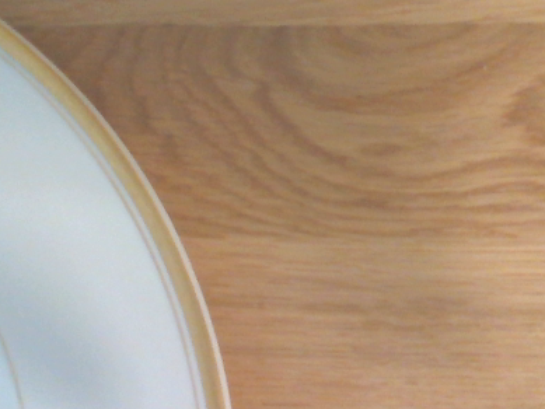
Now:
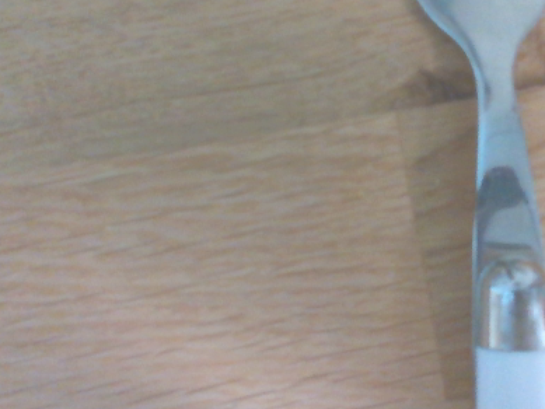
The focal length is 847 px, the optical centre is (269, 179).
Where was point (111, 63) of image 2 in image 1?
out of view
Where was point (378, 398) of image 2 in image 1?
out of view
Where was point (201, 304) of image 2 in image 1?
out of view
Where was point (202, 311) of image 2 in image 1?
out of view
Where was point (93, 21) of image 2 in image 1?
out of view
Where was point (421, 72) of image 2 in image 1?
out of view
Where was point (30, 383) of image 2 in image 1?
out of view
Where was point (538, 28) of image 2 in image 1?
out of view
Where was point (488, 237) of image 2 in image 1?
out of view
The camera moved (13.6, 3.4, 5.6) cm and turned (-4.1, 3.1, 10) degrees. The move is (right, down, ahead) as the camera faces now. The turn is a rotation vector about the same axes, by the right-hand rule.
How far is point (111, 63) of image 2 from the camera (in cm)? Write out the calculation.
Same point in image 1: out of view, so can't triangulate
Depth ≈ 14.5 cm
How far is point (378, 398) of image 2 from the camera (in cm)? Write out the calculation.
Same point in image 1: out of view, so can't triangulate
Depth ≈ 14.7 cm
